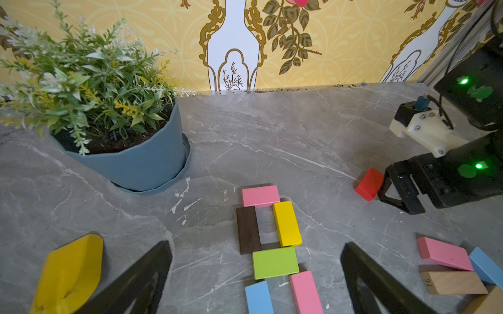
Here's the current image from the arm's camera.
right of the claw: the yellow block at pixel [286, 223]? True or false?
true
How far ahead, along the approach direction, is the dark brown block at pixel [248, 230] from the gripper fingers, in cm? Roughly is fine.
12cm
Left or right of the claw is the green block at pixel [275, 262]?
right
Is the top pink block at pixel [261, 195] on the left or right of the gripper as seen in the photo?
right
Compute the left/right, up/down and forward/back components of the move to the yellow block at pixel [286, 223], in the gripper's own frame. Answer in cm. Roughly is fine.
right: 5cm, down: 12cm, forward: 13cm
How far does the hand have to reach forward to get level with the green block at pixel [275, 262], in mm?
85mm
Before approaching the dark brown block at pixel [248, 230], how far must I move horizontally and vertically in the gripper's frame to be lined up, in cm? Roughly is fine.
left: 1cm, down: 12cm
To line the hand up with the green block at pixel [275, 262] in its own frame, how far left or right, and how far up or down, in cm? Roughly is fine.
right: 3cm, down: 14cm
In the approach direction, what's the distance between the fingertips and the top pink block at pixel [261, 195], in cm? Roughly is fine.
16cm
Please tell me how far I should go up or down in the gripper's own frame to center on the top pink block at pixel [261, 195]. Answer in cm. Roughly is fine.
down: 10cm
